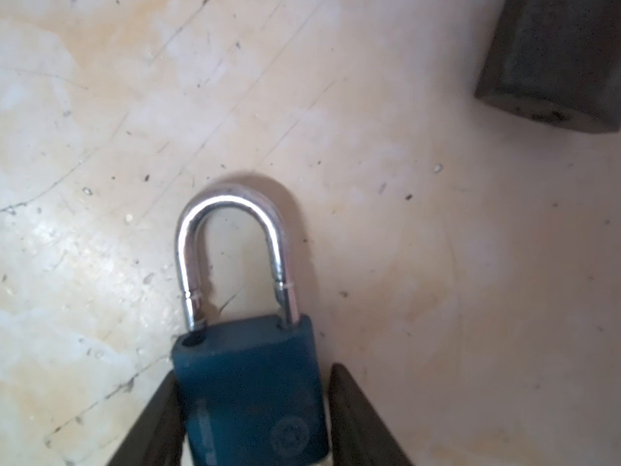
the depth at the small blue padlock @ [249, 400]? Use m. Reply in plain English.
Measured from the camera, the small blue padlock @ [249, 400] is 0.085 m away.
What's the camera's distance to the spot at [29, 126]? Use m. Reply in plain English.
The spot at [29, 126] is at a depth of 0.077 m.
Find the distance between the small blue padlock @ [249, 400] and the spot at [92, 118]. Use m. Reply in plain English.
The small blue padlock @ [249, 400] and the spot at [92, 118] are 0.080 m apart.
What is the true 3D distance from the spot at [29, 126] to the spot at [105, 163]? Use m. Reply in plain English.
The vector from the spot at [29, 126] to the spot at [105, 163] has a length of 0.023 m.
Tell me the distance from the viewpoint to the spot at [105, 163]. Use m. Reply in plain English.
The camera sees the spot at [105, 163] at a depth of 0.082 m.
